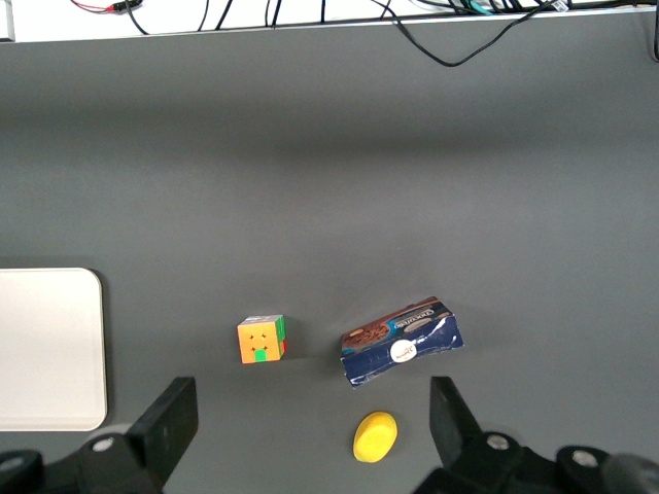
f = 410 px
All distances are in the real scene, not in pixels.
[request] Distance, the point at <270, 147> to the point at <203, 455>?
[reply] Approximately 499 millimetres.
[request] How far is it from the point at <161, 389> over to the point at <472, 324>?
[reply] About 508 millimetres.
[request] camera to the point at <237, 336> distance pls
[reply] Around 634 millimetres.
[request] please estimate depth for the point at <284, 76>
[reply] 613 millimetres.
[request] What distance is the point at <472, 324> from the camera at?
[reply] Its depth is about 626 millimetres.
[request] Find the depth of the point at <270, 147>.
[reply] Approximately 619 millimetres.
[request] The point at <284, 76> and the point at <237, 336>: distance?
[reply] About 402 millimetres apart.
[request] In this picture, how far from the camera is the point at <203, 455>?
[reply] Depth: 657 millimetres.
